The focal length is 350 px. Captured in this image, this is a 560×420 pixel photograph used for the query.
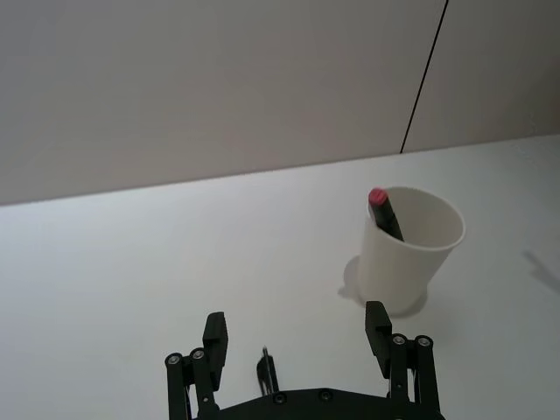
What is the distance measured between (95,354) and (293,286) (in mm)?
195

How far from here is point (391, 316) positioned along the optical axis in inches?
13.95

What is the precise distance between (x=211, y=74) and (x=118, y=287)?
266 millimetres

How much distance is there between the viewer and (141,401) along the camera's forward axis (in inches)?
10.93

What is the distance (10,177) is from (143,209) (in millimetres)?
153

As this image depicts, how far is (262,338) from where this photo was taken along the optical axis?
0.326 m

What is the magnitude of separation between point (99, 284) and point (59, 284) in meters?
0.038

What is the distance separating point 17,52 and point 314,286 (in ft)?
1.258

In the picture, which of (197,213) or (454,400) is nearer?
(454,400)

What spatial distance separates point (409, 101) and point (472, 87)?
0.120 metres

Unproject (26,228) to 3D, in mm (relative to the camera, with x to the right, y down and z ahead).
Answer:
(-298, 28, 400)

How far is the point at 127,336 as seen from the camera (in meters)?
0.315

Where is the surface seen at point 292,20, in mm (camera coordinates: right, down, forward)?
(14, -223, 415)

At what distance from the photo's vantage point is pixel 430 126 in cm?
59.2

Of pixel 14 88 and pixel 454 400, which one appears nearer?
pixel 454 400

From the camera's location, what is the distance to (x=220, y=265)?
384mm

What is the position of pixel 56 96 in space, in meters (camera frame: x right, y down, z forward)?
(-0.246, -0.118, 0.374)

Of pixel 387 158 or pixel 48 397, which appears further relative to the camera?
pixel 387 158

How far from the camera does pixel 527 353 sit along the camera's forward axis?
1.107 ft

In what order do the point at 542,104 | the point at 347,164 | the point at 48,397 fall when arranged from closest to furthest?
the point at 48,397
the point at 347,164
the point at 542,104

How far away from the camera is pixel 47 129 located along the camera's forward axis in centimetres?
38.9

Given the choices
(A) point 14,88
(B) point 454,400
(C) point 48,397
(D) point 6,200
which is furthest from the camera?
(D) point 6,200

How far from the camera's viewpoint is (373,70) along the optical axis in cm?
49.1
